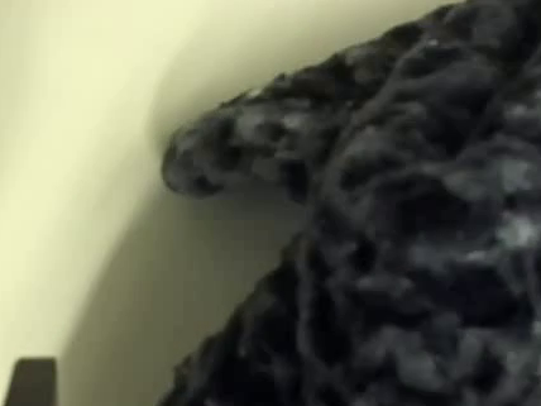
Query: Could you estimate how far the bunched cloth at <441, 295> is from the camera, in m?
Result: 0.133 m
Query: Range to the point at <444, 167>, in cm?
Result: 13.9 cm
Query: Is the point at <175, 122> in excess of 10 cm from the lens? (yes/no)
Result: yes
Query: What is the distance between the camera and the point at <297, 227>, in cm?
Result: 22.8 cm
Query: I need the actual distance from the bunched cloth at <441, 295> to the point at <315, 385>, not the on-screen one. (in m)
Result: 0.024 m
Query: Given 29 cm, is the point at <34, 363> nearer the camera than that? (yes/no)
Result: yes
